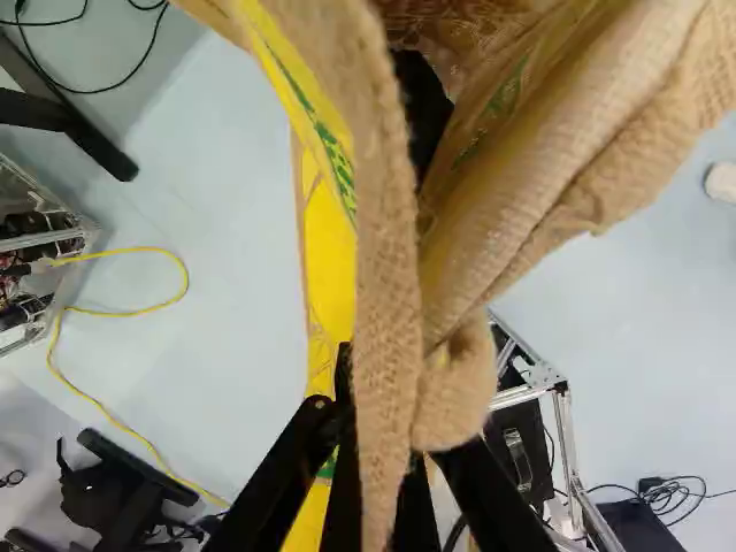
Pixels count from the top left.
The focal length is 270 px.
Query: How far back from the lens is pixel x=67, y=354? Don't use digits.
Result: one thousand fifty-two millimetres
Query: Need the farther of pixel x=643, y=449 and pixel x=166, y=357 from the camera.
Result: pixel x=643, y=449
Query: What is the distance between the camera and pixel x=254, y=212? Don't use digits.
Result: nine hundred five millimetres
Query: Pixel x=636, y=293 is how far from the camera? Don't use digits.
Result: one thousand forty-six millimetres
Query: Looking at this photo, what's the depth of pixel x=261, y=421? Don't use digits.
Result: one thousand one hundred eighty-nine millimetres
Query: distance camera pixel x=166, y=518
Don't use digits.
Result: one thousand three hundred sixty millimetres
